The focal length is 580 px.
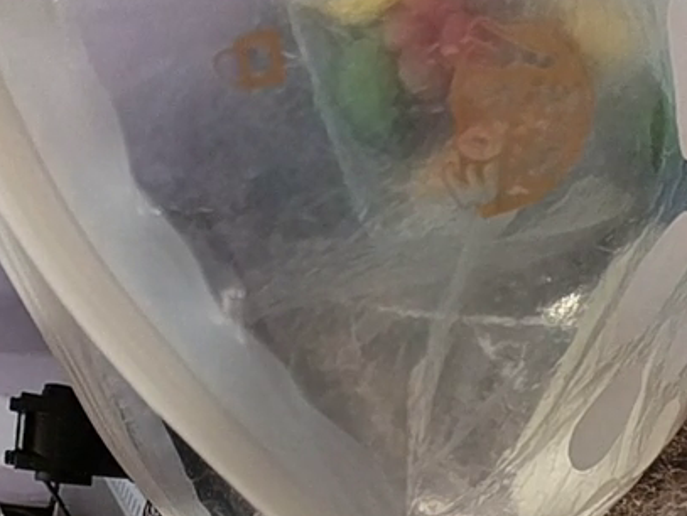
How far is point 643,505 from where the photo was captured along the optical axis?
24.1 centimetres

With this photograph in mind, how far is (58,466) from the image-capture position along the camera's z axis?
1.402 feet

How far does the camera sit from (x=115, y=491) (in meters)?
0.577

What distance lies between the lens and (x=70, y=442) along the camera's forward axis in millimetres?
447

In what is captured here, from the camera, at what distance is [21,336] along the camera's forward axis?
0.629 metres

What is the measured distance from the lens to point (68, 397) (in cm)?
46.6
